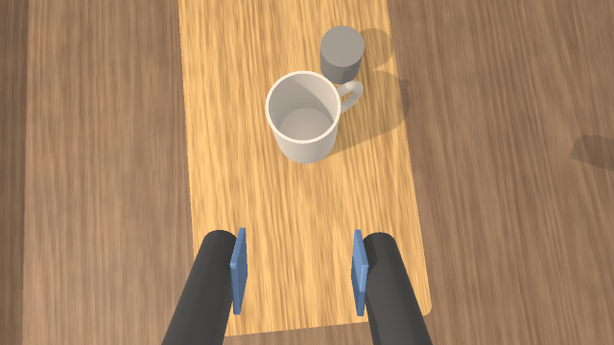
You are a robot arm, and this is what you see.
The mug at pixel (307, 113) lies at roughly 51 cm from the camera.
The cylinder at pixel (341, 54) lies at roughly 47 cm from the camera.
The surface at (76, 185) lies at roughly 51 cm from the camera.
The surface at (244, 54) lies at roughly 53 cm from the camera.
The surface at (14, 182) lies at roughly 51 cm from the camera.
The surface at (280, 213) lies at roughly 50 cm from the camera.
